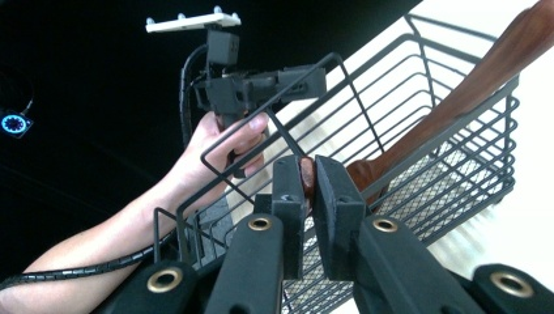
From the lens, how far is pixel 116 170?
1.151 m

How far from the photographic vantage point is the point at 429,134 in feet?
0.474

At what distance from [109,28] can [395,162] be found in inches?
36.44

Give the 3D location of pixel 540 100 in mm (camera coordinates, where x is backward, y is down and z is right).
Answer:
(-239, -49, 224)

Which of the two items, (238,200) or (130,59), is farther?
(130,59)

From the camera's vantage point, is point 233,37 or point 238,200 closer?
point 233,37

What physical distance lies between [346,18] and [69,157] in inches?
42.61

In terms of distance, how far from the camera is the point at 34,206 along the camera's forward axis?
3.061ft

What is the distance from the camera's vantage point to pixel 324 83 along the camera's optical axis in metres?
0.233

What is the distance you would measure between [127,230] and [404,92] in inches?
13.37

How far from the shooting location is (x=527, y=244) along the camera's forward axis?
0.632 feet

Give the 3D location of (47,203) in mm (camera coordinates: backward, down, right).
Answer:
(-958, 155, -777)

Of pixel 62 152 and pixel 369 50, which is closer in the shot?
pixel 369 50

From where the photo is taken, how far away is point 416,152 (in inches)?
5.20

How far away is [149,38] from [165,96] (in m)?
0.206

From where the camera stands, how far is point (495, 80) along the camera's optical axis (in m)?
0.114

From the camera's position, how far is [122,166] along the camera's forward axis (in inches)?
46.18

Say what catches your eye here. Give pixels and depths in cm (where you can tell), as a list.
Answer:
- basket (444, 190)
- longer spoon (471, 84): 12.2 cm
